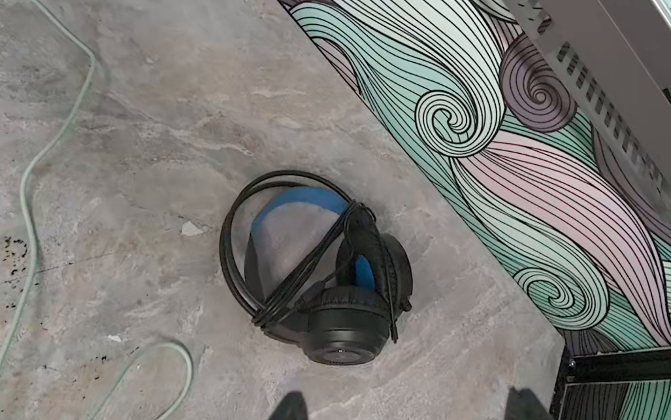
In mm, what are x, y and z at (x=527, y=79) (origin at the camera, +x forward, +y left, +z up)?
(526, -250, 157)

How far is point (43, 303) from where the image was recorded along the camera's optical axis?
43.2 cm

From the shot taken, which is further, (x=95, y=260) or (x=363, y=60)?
(x=363, y=60)

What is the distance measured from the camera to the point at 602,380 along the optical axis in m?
0.724

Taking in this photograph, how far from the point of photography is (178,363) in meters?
0.466

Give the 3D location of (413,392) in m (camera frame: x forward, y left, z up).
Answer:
(0.578, -0.105, -0.215)

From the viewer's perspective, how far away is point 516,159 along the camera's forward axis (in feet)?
1.989

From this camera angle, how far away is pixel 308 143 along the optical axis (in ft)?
1.992

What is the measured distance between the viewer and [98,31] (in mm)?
517

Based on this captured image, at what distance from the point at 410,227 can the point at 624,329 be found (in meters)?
0.390

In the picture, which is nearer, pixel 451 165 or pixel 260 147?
pixel 260 147

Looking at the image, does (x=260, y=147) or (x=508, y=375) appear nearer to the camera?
(x=260, y=147)

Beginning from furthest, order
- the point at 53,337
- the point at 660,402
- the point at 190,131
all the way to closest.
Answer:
1. the point at 660,402
2. the point at 190,131
3. the point at 53,337

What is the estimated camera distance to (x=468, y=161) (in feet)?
2.171

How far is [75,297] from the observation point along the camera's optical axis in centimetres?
44.3

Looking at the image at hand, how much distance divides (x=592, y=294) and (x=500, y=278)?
14.6 centimetres

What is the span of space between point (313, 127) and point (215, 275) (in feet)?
0.746

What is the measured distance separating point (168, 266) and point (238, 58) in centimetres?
26.5

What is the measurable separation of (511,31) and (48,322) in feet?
1.789

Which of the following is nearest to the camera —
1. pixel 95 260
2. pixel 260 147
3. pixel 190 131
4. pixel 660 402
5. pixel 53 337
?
pixel 53 337

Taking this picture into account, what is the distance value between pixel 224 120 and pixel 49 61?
0.174m

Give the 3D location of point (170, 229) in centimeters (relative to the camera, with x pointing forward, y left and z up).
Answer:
(49.6, 16.5, -1.6)

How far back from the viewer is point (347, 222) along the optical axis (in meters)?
0.529
